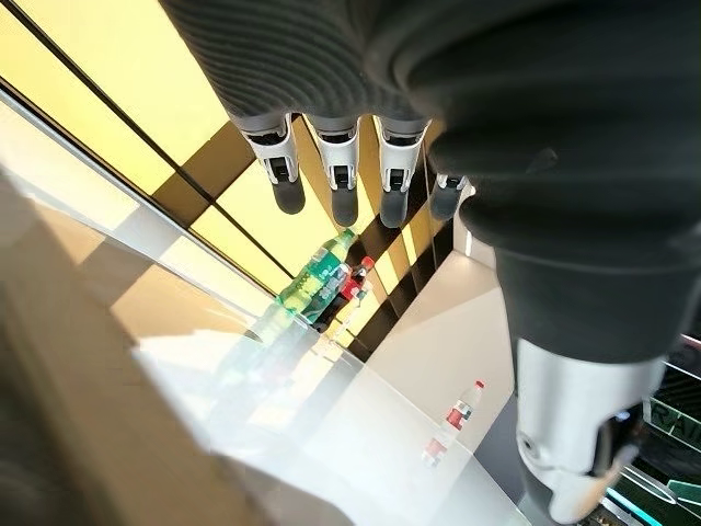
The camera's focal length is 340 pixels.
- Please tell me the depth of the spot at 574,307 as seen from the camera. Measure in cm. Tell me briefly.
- The spot at 574,307 appears at a camera distance of 6.9cm.
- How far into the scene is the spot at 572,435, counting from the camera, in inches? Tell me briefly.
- In this image, the depth of the spot at 572,435 is roughly 3.6in.
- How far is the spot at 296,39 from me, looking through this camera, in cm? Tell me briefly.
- In camera coordinates, the spot at 296,39 has a depth of 6.8cm.
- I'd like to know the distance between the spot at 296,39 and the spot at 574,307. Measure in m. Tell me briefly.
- Measured point to point, the spot at 296,39 and the spot at 574,307 are 0.077m apart.
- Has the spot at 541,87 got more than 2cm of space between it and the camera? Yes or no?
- Yes.
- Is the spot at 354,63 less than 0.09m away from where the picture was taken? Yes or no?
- Yes.
